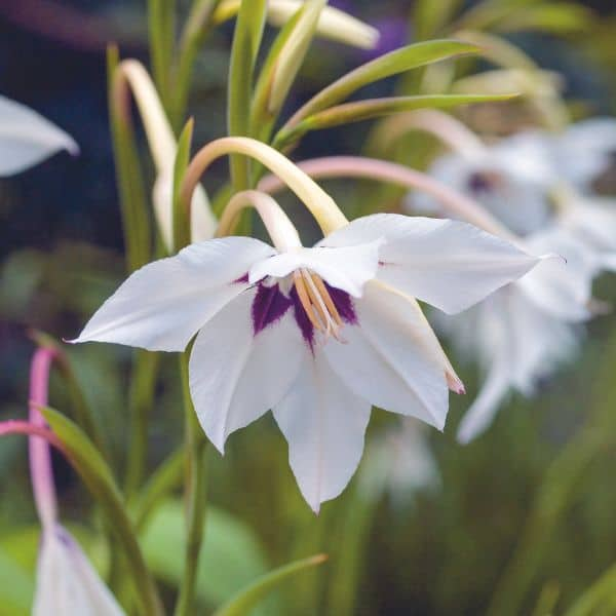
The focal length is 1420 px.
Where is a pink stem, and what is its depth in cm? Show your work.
Position in the image: (400, 179)
Endpoints: (265, 177), (520, 240)
Size in pixels = sqrt((520 - 265)^2 + (240 - 177)^2) = 263 px
Actual size: about 5.7 cm
Distance from the camera = focal length * actual size / size in pixels = 1420 * 5.7 / 263 = 30.8 cm
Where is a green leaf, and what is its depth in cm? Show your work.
Position in the image: (377, 111)
Endpoints: (276, 136), (514, 94)
Size in pixels = sqrt((514 - 276)^2 + (136 - 94)^2) = 242 px
Actual size: about 4.4 cm
Distance from the camera = focal length * actual size / size in pixels = 1420 * 4.4 / 242 = 25.8 cm
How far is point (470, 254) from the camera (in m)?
0.24
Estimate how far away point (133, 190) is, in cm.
32.0
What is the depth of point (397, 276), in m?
0.24
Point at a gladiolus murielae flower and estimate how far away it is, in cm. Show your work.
Position in the image: (313, 329)
Endpoints: (75, 341), (535, 263)
Size in pixels = sqrt((535 - 75)^2 + (341 - 263)^2) = 467 px
Actual size: about 8.1 cm
Distance from the camera = focal length * actual size / size in pixels = 1420 * 8.1 / 467 = 24.6 cm
